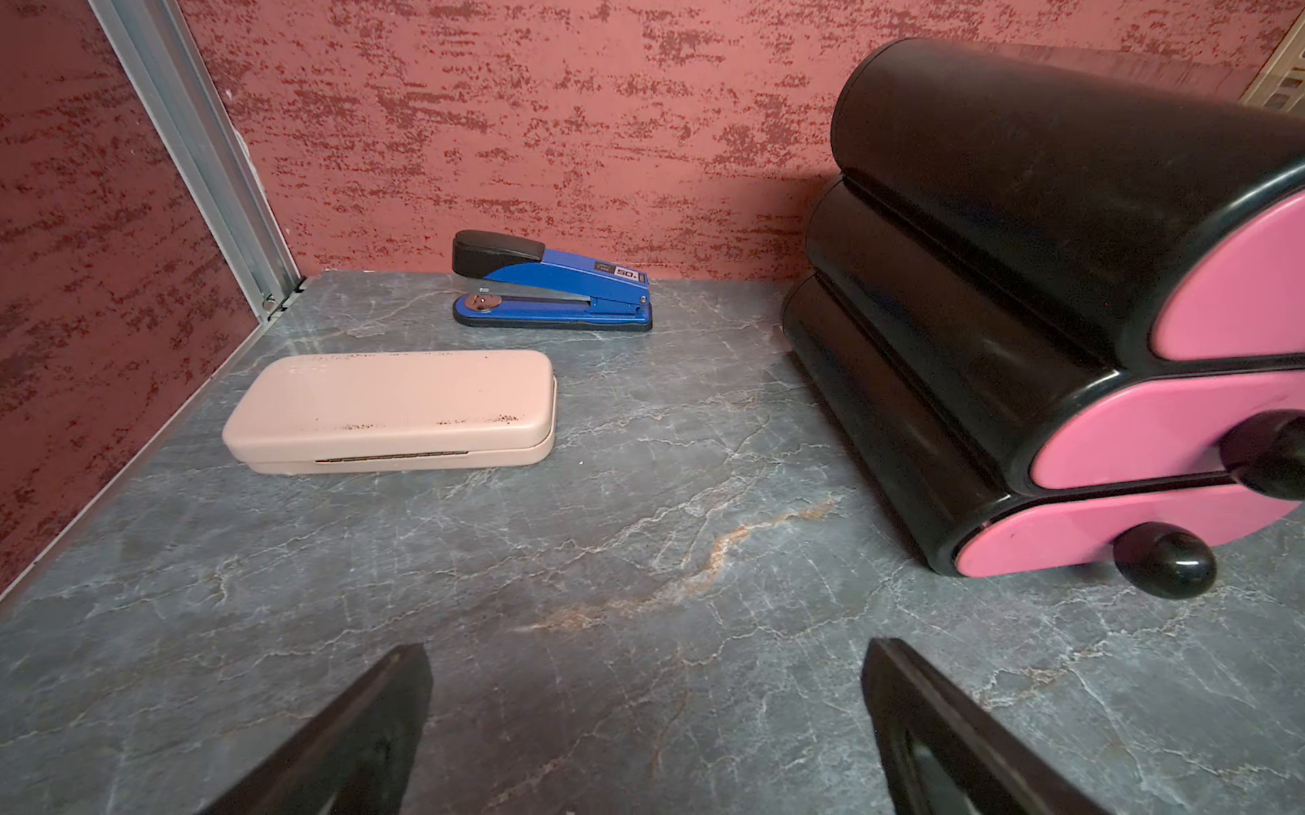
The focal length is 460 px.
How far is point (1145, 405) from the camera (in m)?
0.155
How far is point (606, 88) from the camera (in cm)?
36.1
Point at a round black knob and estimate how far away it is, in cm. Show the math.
Location: (1162, 555)
Opposite edges: (1155, 595), (1173, 525)
Span in the image = √((1173 - 1155)² + (595 - 525)²) = 72 px
Actual span ≈ 2.9 cm
Distance = focal length · actual span / span in the image = 460 · 2.9 / 72 = 18.5 cm
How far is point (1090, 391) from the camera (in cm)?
15.1
